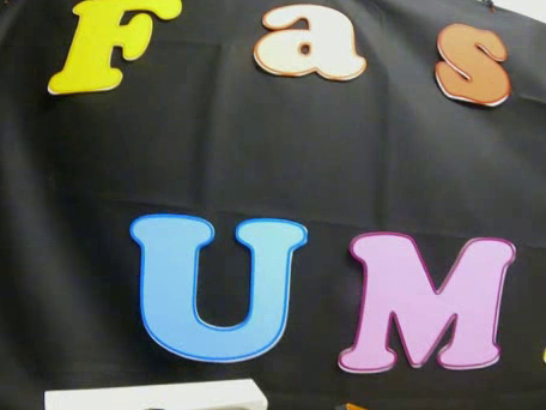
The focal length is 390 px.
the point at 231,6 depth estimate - 81.5 cm.
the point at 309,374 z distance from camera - 64.3 cm.
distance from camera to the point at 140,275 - 68.5 cm.
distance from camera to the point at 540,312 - 65.5 cm.
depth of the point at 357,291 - 67.5 cm.
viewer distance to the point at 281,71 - 76.6 cm.
